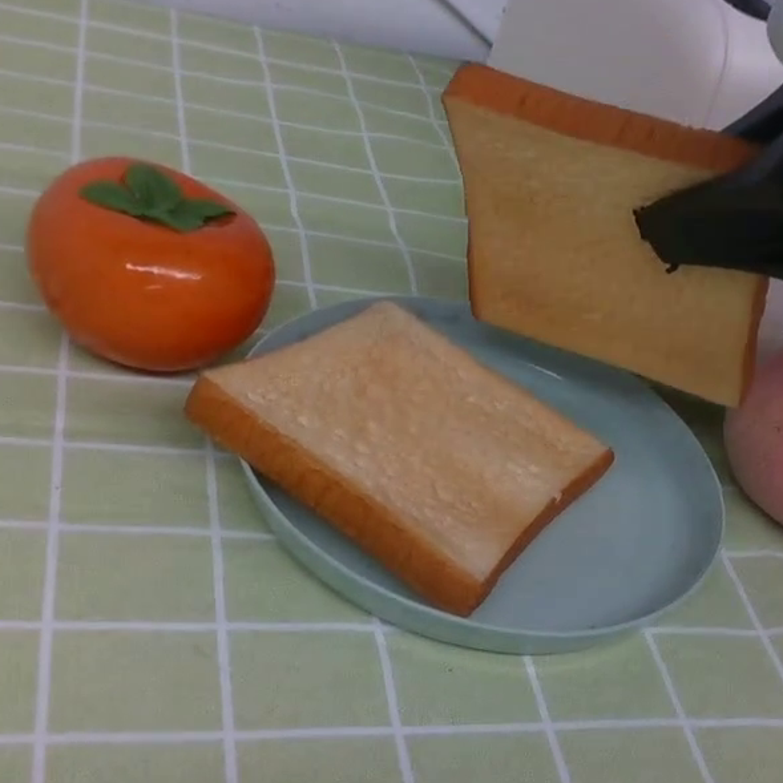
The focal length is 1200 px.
**Width across the slice at <436, 464>, please. Reply in plain English.**
A grasp on the slice at <436, 464> requires a jaw opening of about 10.9 centimetres.

